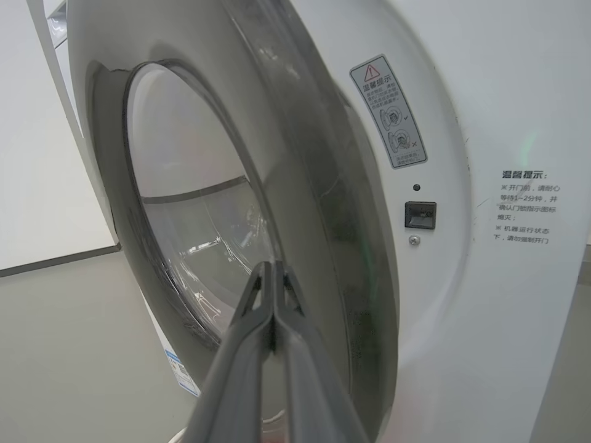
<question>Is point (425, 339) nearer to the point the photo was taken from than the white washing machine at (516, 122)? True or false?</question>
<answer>false</answer>
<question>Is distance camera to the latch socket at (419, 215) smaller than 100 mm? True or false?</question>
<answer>false</answer>
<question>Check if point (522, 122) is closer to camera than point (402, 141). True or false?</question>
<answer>true</answer>
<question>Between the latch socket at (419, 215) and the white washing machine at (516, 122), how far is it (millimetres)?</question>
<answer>89 mm</answer>
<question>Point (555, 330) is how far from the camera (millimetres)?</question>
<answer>216 mm</answer>
